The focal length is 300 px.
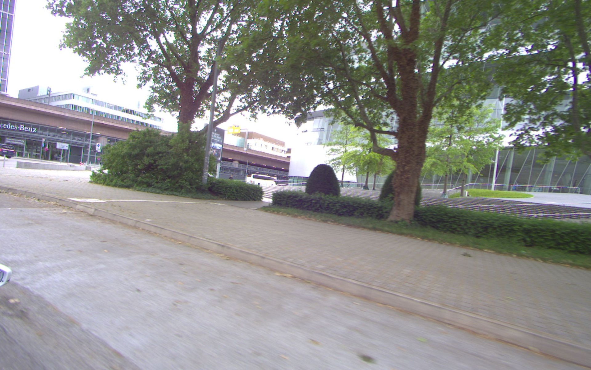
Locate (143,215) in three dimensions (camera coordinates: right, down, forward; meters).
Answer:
(-4.28, 0.59, 8.47)

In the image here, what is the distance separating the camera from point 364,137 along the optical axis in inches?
1532

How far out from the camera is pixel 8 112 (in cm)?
6569

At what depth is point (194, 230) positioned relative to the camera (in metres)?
7.12

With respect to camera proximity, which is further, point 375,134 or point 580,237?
point 375,134

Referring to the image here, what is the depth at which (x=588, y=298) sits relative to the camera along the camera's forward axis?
5.17 m

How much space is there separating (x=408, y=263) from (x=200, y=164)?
16.7m

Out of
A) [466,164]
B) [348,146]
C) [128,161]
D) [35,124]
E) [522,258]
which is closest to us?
[522,258]

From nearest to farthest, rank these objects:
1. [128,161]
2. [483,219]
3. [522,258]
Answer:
[522,258], [483,219], [128,161]

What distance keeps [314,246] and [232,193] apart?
39.5 feet

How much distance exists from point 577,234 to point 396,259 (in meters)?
8.52

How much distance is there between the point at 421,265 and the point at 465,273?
800mm

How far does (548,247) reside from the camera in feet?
35.6

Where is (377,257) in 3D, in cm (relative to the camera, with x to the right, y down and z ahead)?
(174, 132, 652)

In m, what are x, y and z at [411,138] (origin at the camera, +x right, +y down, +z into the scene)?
(4.65, -2.14, 12.32)

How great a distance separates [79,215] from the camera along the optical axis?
8.29 meters

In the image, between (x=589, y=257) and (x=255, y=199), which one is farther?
(x=255, y=199)

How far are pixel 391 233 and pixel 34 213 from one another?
432 inches

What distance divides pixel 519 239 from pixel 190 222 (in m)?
11.3

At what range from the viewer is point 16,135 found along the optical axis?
64.8 m

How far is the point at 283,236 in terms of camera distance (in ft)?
25.1

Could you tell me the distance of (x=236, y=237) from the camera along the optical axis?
699cm

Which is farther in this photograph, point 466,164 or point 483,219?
point 466,164
